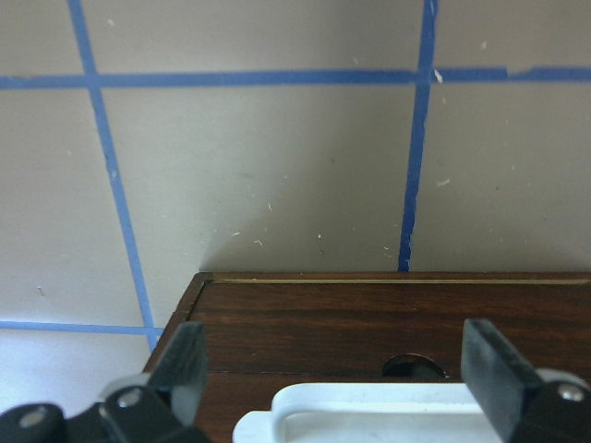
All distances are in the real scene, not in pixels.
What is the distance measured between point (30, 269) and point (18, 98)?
0.181m

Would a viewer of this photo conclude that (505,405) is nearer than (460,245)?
Yes

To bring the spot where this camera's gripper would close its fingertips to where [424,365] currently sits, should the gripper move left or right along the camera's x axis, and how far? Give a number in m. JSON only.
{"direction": "right", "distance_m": 0.077}

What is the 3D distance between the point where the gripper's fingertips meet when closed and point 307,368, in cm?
16.9

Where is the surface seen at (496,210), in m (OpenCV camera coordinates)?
(0.178, -0.009, 0.397)

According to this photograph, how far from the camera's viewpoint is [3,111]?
0.386 meters

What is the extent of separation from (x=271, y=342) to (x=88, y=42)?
28.8 cm

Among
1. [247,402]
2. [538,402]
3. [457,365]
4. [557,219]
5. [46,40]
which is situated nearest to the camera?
[538,402]

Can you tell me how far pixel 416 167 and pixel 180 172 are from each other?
0.216 m

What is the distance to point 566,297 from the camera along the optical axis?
1.284 feet

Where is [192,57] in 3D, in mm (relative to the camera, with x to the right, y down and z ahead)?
(-91, -135, 357)

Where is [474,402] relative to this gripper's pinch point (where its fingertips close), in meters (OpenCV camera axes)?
(0.088, 0.068, 0.092)

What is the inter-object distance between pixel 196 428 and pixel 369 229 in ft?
1.125

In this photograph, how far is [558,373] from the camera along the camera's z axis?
0.278 meters

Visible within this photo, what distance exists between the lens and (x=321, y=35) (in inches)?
13.48

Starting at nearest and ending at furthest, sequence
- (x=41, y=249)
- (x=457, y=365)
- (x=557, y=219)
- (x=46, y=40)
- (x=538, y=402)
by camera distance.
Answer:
(x=538, y=402)
(x=457, y=365)
(x=46, y=40)
(x=557, y=219)
(x=41, y=249)

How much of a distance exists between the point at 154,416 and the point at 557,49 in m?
0.379

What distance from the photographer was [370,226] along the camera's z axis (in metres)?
0.411

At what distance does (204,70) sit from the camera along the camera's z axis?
1.183ft

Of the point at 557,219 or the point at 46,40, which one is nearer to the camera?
the point at 46,40

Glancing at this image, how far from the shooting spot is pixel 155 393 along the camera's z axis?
0.338 ft

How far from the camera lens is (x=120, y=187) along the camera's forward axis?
41.2 centimetres

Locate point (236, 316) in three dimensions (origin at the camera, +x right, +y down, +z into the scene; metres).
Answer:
(-0.058, 0.083, 0.376)

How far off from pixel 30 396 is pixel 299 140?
45.8cm

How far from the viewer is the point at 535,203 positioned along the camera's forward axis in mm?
392

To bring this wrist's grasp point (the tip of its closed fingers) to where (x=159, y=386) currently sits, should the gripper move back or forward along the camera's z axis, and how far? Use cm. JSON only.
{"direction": "back", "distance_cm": 5.2}

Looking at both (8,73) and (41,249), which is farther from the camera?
(41,249)
